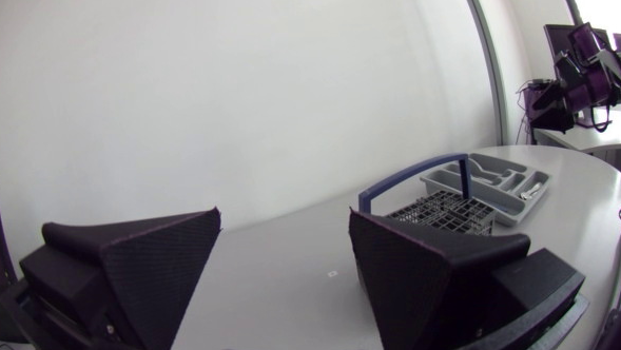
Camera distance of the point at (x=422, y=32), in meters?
0.870

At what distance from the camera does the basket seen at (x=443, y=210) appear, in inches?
14.3

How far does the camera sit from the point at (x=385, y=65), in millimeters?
842

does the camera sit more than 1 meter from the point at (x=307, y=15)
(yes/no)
No

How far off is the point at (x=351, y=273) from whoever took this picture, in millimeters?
456

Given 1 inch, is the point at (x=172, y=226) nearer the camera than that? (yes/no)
No

